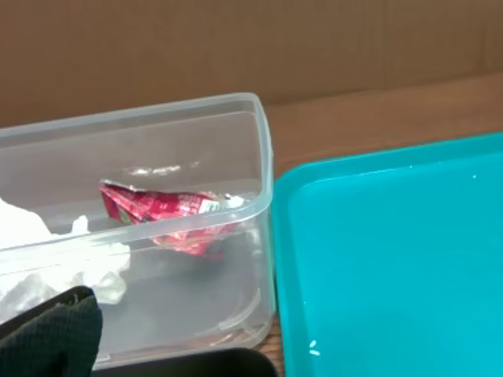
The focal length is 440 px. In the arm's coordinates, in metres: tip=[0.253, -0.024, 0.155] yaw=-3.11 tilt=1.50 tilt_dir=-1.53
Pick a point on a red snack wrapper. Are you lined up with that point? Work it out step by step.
Red snack wrapper: pixel (136, 204)
Going straight down, the gripper lands: below the picture
Error right in the picture ≈ -0.159 m
Error up in the picture ≈ 0.232 m
Picture right, in the arm's axes = (cos(yaw), sin(yaw)) = (cos(-3.11), sin(-3.11)) = (-1.000, -0.032)
Picture up, in the arm's axes = (-sin(yaw), cos(yaw)) = (0.032, -1.000)
Move = error right * picture right + error up * picture up = -0.159 * (-1.000, -0.032) + 0.232 * (0.032, -1.000) = (0.166, -0.227) m
Goal = tip + move = (0.253, -0.024) + (0.166, -0.227) = (0.419, -0.251) m
Distance to move = sqrt(0.166^2 + (-0.227)^2) = 0.281 m
Lined up (within 0.02 m)? 0.281 >= 0.02, so no
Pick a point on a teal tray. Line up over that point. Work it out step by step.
Teal tray: pixel (427, 231)
Going straight down, the gripper lands: below the picture
Error right in the picture ≈ 0.083 m
Error up in the picture ≈ 0.216 m
Picture right, in the arm's axes = (cos(yaw), sin(yaw)) = (cos(-3.11), sin(-3.11)) = (-1.000, -0.032)
Picture up, in the arm's axes = (-sin(yaw), cos(yaw)) = (0.032, -1.000)
Move = error right * picture right + error up * picture up = 0.083 * (-1.000, -0.032) + 0.216 * (0.032, -1.000) = (-0.076, -0.219) m
Goal = tip + move = (0.253, -0.024) + (-0.076, -0.219) = (0.177, -0.243) m
Distance to move = sqrt((-0.076)^2 + (-0.219)^2) = 0.232 m
Lined up to begin with (within 0.02 m)? 0.232 >= 0.02, so no
